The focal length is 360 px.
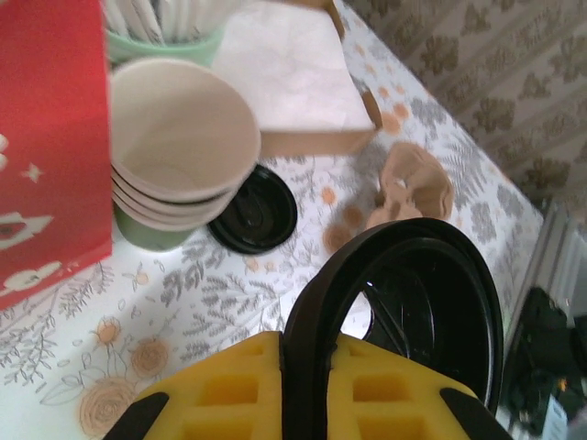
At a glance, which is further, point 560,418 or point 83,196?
point 560,418

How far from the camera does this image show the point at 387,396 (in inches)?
2.81

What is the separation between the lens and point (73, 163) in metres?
0.15

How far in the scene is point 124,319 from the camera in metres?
0.29

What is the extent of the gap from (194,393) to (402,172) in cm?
44.6

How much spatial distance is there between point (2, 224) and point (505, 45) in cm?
65.8

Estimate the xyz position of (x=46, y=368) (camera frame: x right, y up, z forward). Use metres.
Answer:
(-0.181, -0.107, 0.256)

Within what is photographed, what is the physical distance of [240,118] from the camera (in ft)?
0.72

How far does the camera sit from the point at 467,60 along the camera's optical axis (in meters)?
0.59

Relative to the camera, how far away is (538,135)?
0.60 m

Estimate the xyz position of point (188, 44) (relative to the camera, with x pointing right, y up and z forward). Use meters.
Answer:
(-0.066, 0.107, 0.216)

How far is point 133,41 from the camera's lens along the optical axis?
20.0 centimetres

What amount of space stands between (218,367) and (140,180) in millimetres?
133

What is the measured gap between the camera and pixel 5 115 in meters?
0.11

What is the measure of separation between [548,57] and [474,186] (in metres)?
0.21

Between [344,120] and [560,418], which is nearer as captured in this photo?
[344,120]

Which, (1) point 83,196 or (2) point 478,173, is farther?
(2) point 478,173
